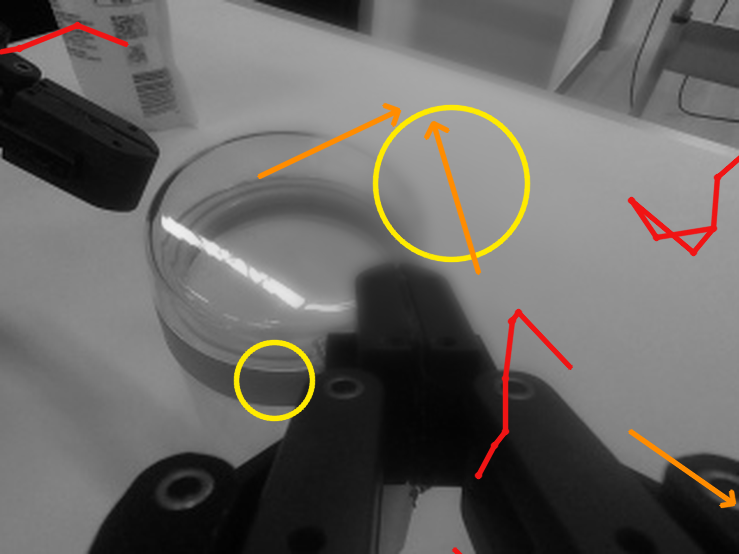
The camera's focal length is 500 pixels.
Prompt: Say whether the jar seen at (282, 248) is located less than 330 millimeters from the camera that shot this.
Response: yes

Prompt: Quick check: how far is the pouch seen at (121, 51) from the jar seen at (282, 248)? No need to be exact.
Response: roughly 269 millimeters

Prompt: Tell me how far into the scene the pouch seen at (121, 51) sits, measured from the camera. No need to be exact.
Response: roughly 324 millimeters

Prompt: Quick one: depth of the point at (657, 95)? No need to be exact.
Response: roughly 1962 millimeters

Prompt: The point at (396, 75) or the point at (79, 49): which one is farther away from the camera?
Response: the point at (396, 75)

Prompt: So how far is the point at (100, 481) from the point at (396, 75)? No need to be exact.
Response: roughly 395 millimeters

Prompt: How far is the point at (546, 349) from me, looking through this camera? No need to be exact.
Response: roughly 249 millimeters

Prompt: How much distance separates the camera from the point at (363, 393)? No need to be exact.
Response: roughly 70 millimeters

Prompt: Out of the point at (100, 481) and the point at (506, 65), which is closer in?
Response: the point at (100, 481)

